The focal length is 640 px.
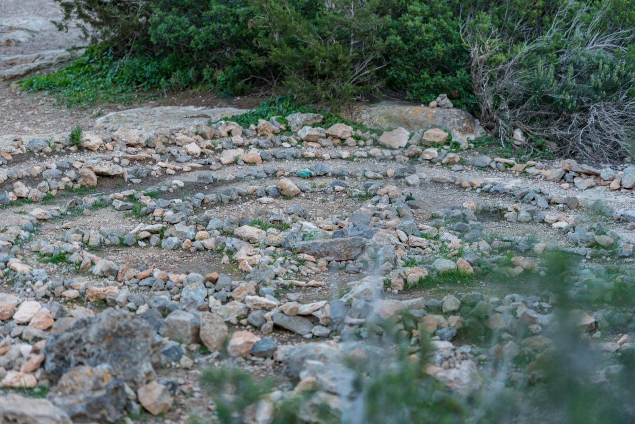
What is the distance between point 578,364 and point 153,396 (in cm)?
179

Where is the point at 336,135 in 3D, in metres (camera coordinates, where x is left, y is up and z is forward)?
(-0.25, 1.01, 8.39)

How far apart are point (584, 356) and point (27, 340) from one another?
114 inches

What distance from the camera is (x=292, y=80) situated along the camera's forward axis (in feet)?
29.1

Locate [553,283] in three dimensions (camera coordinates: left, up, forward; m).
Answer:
(-0.78, -0.24, 2.12)

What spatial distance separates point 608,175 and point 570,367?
18.7 feet

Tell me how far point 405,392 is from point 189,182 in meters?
5.15

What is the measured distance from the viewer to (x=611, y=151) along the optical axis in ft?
26.7

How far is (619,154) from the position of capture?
26.7 feet

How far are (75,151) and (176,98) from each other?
9.24 ft

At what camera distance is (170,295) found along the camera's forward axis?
4.39 m

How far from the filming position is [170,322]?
366cm

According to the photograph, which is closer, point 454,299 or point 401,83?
point 454,299

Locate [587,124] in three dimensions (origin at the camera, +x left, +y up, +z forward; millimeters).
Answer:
(-3466, 1130, 8219)

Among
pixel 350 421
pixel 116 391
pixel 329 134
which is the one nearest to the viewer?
pixel 350 421

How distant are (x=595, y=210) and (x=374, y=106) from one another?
3.79 metres

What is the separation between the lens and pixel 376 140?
8.44m

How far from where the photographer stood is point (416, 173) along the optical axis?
24.6ft

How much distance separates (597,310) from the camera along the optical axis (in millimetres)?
4102

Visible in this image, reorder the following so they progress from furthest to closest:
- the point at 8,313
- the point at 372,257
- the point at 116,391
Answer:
the point at 372,257, the point at 8,313, the point at 116,391

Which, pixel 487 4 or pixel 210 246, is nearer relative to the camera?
pixel 210 246

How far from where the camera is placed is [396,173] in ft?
24.3

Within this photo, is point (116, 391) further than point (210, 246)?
No
